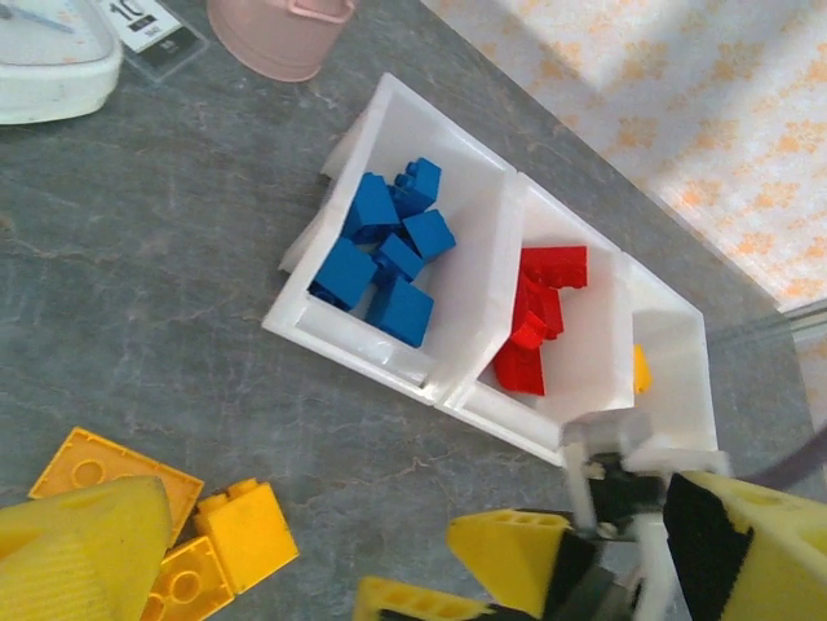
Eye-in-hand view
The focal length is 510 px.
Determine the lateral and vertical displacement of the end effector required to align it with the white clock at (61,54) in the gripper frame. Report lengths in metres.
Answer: It's 0.18 metres left and 0.08 metres up in the gripper's frame.
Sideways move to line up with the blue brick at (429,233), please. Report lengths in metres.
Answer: Probably 0.01 metres right.
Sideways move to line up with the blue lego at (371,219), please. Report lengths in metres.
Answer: Probably 0.03 metres left.
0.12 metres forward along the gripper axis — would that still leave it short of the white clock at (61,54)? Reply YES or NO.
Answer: YES.
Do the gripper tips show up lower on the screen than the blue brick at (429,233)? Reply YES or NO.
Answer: YES.
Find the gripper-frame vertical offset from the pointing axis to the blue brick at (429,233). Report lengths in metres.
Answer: The gripper's vertical error to the blue brick at (429,233), expressed in its own frame, is 0.04 metres down.
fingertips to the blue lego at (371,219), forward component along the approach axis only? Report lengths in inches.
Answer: Close to 10 inches.
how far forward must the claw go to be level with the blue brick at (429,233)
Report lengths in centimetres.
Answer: 29 centimetres ahead.
